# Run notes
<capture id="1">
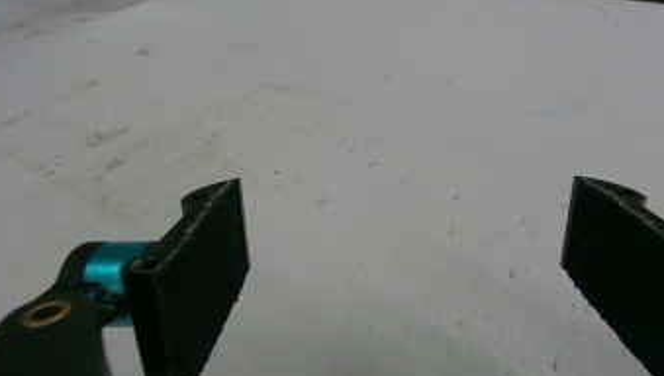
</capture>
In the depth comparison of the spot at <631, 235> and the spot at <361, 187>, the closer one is the spot at <631, 235>.
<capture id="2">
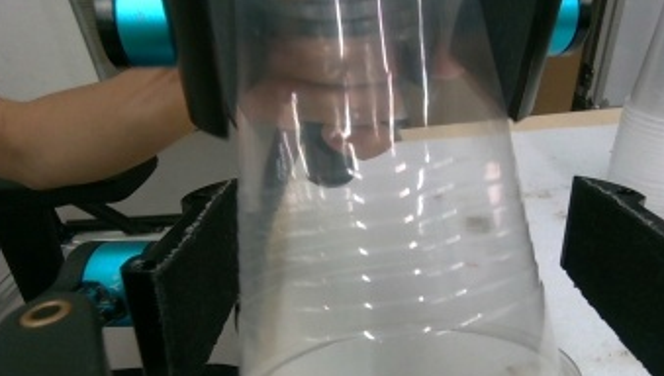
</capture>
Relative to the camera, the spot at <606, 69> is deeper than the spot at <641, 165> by 155 cm.
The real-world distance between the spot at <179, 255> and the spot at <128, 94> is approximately 33 cm.
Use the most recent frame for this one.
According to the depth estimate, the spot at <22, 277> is 48 cm from the camera.
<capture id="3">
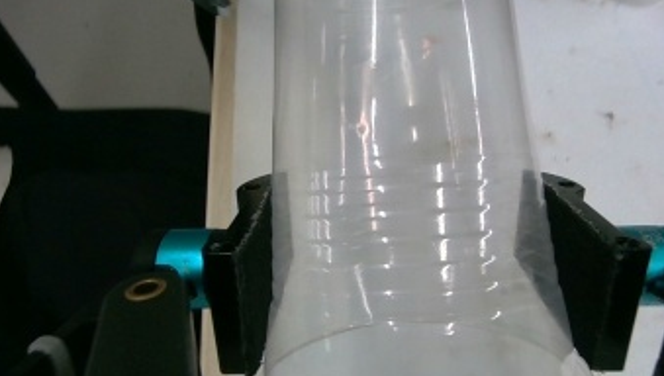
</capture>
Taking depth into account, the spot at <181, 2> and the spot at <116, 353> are 131 cm apart.
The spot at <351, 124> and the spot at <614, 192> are 24 cm apart.
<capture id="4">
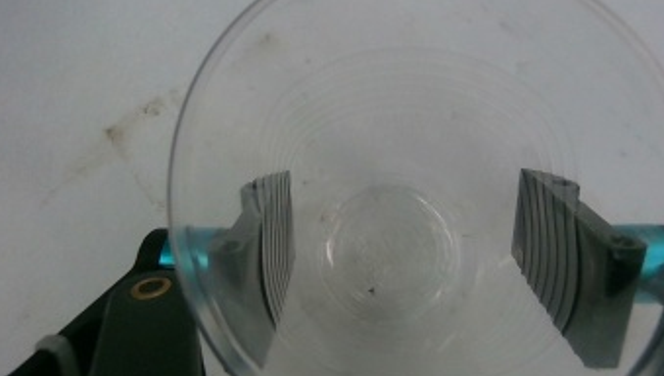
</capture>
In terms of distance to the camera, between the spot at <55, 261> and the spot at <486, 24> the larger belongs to the spot at <486, 24>.
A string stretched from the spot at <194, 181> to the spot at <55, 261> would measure 5 cm.
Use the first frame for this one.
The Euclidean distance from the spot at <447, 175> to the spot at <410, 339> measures 8 cm.
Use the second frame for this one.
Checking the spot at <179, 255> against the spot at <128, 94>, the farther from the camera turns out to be the spot at <128, 94>.
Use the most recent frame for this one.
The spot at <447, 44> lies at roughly 17 cm from the camera.
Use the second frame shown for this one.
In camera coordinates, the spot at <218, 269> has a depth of 9 cm.
